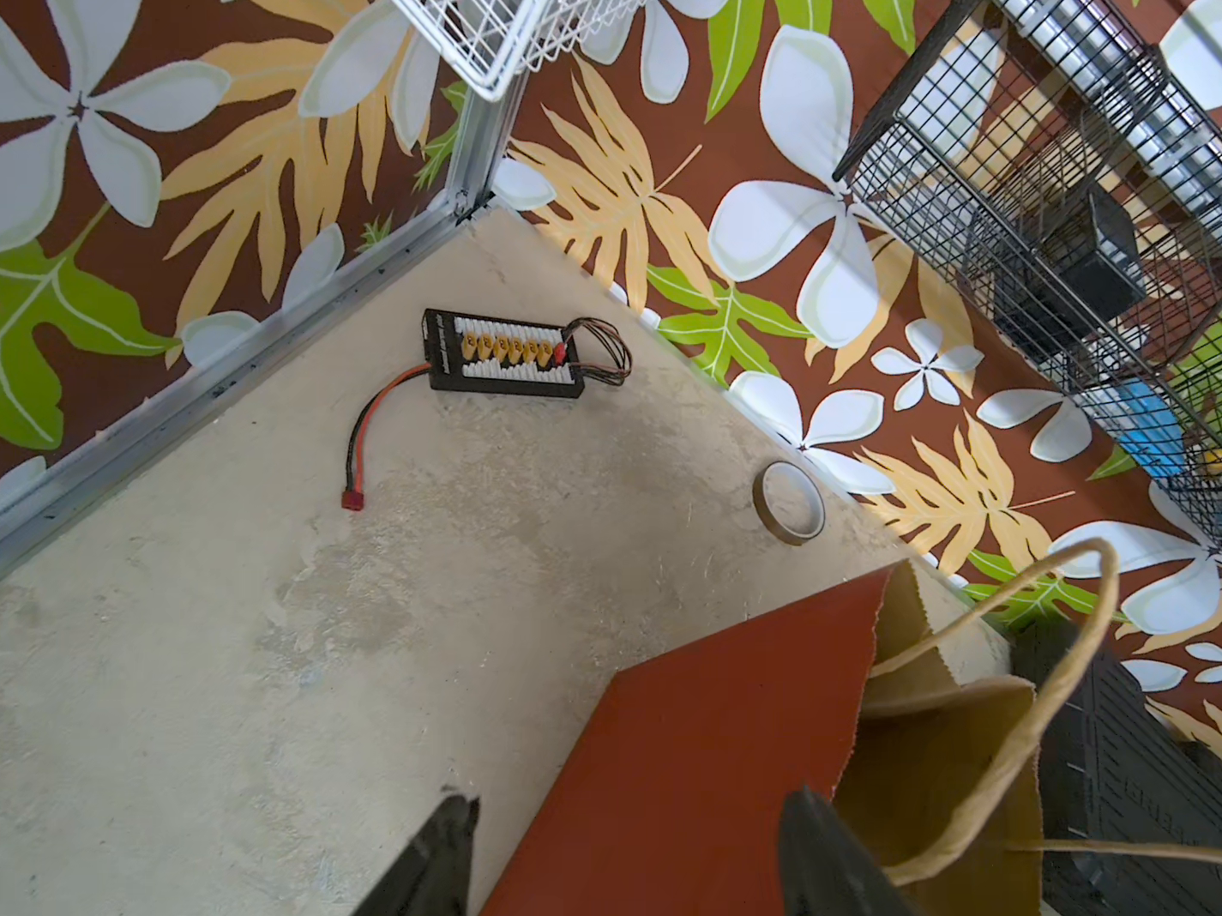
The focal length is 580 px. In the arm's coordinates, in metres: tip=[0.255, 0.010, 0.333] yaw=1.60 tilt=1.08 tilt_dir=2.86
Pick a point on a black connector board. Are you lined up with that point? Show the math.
Black connector board: at (460, 371)
Where the gripper would land if it went straight down: (377, 851)
Gap right in the picture ≈ -0.006 m, ignoring height (the point only appears right of the landing spot because of the viewpoint)
Gap up in the picture ≈ 0.328 m
Picture right, in the arm's axes = (cos(yaw), sin(yaw)) = (cos(1.60), sin(1.60)) = (-0.029, 1.000)
Picture up, in the arm's axes = (-sin(yaw), cos(yaw)) = (-1.000, -0.029)
Move = gap right × picture right + gap up × picture up = -0.006 × (-0.029, 1.000) + 0.328 × (-1.000, -0.029) = (-0.328, -0.016) m
New position = tip + move = (0.255, 0.010) + (-0.328, -0.016) = (-0.073, -0.006) m
Length of the move = √((-0.328)² + (-0.016)²) = 0.328 m
Lined up (within 0.02 m)? 0.328 ≥ 0.02, so no
